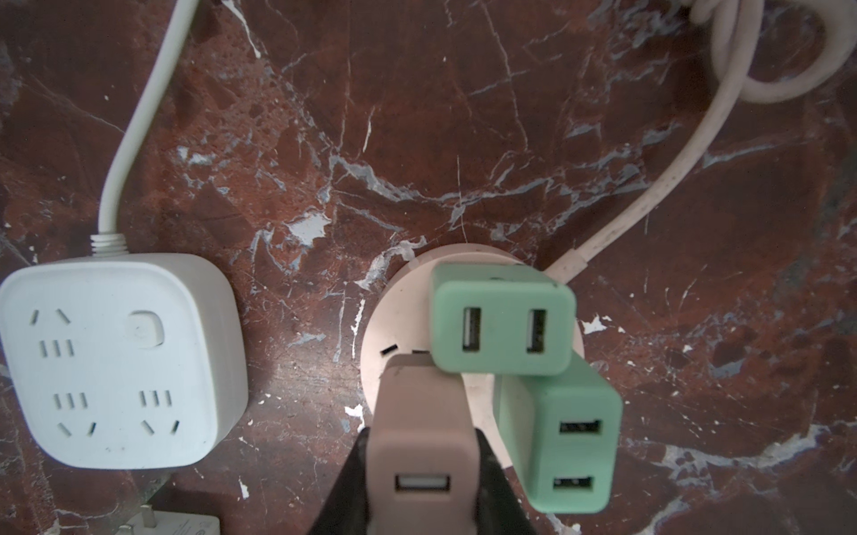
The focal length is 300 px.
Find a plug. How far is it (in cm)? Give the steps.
Location: (504, 313)
Edges: (430, 317), (574, 321)
Span in the image = √((574 - 430)² + (321 - 317)²) = 144 px
True span ≈ 4.0 cm
Distance from the camera = focal length · true span / span in the image = 300 · 4.0 / 144 = 8.3 cm
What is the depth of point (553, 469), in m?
0.092
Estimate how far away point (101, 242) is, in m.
0.140
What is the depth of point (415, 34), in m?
0.139
